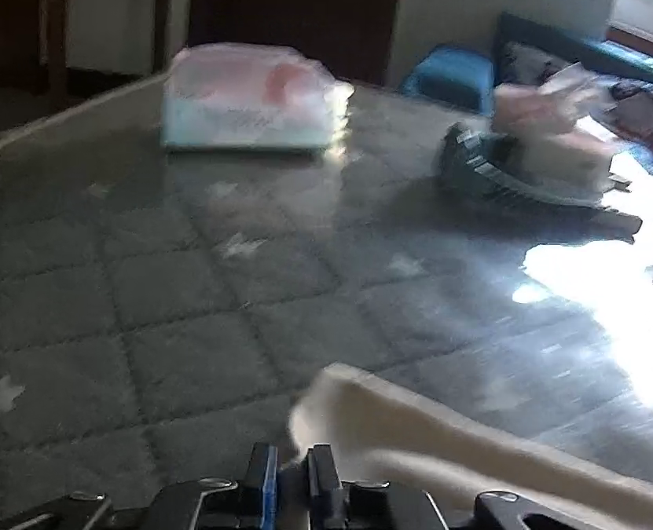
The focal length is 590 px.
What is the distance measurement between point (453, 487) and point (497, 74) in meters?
1.90

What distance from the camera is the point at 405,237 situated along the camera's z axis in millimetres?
345

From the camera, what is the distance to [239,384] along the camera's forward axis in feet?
0.72

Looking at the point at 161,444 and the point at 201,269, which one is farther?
the point at 201,269

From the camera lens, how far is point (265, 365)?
0.23 meters

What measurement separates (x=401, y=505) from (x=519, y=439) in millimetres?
140

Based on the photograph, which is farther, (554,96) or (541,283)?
(554,96)

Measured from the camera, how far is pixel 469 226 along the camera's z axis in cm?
37.3

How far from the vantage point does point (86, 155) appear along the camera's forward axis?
37.9 centimetres

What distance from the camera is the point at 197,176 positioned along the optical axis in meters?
0.37

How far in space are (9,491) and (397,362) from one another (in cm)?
16.2

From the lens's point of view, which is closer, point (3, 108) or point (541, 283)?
point (541, 283)

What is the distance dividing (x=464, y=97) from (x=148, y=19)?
5.145ft

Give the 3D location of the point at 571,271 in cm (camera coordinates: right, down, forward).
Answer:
(15.6, 0.2, 35.0)

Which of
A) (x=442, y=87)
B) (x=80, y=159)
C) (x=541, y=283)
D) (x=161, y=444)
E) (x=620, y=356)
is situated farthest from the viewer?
(x=442, y=87)

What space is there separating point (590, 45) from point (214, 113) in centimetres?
185.0

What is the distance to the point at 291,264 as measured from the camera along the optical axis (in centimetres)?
29.9

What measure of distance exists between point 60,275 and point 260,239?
4.27 inches

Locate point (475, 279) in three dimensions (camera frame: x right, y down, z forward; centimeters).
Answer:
(8.2, 0.7, 31.7)

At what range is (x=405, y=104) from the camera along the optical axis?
60.5 centimetres

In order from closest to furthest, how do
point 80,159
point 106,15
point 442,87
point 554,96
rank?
point 80,159 < point 554,96 < point 442,87 < point 106,15

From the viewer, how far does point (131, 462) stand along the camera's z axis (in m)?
0.18

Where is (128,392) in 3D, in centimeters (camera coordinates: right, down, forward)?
(-7.3, 4.7, 20.5)
